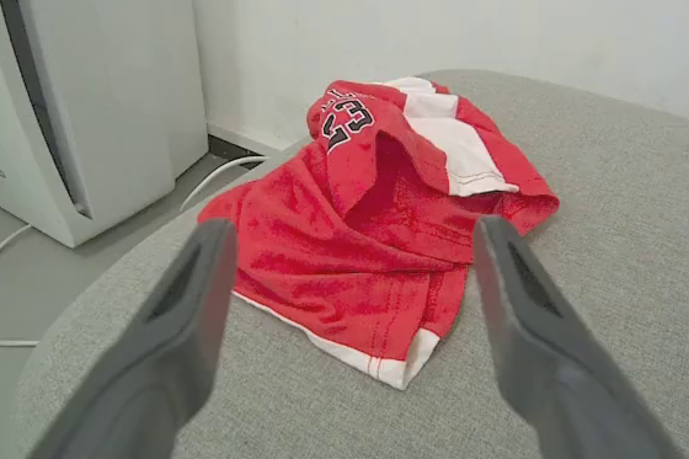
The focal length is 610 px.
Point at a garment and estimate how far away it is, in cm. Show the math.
Position in the image: (356, 217)
Edges: (299, 152), (464, 291)
Span in pixels = sqrt((464 - 299)**2 + (291 - 152)**2) = 216 px
Actual span ~ 12.4 cm
Distance = focal length * actual span / span in pixels = 610 * 12.4 / 216 = 35.0 cm
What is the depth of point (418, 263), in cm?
32.1
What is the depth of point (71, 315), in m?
0.358
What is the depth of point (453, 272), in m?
0.332
